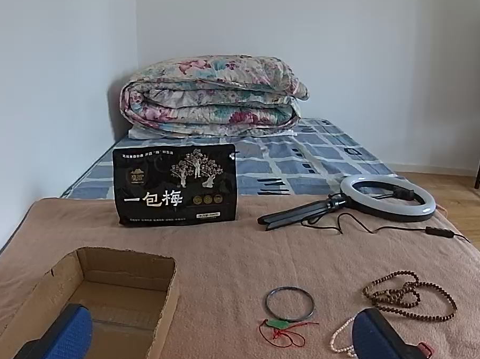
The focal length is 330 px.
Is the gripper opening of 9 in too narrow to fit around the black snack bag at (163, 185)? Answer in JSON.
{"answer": false}

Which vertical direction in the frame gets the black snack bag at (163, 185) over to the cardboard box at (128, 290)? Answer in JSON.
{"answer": "down"}

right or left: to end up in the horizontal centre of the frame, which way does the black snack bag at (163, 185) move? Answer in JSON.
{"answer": "right"}

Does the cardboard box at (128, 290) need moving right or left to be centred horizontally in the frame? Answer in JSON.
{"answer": "right"}

